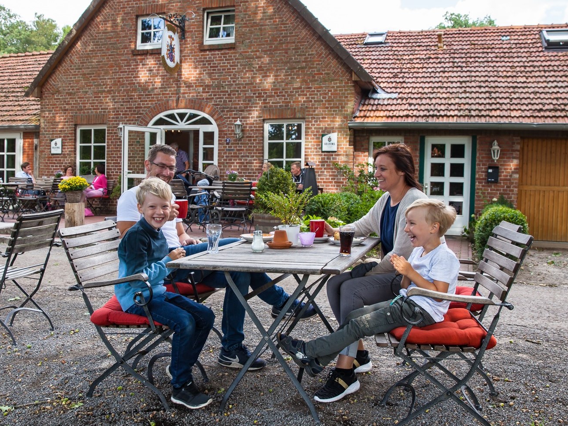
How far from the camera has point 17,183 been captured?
13.2m

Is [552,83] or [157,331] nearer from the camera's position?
[157,331]

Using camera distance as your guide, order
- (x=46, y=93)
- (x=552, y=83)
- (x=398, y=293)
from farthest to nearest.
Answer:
(x=46, y=93) → (x=552, y=83) → (x=398, y=293)

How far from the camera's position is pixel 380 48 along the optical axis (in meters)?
14.7

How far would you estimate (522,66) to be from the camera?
1304cm

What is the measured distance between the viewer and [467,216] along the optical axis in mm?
12136

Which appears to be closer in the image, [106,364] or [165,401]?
[165,401]

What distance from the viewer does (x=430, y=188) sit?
12443 mm

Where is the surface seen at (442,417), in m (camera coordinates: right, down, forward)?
(0.90, 1.16, 3.18)

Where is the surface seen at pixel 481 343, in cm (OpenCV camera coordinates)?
(107, 70, 302)

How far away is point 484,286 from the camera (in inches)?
136

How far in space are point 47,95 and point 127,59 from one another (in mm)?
2556

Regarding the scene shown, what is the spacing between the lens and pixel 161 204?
3389 millimetres

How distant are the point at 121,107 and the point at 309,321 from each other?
10.7 meters

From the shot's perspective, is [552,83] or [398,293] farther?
[552,83]

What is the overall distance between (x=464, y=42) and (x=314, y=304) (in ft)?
40.6

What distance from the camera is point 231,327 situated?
3.92 m

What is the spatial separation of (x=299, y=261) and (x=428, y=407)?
3.52ft

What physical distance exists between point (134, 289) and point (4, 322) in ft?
6.46

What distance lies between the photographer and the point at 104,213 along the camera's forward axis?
14.4 m

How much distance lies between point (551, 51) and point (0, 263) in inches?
495

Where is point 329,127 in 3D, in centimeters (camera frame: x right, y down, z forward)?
(101, -190, 1250)

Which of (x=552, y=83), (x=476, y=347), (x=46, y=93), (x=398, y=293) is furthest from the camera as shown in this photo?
(x=46, y=93)
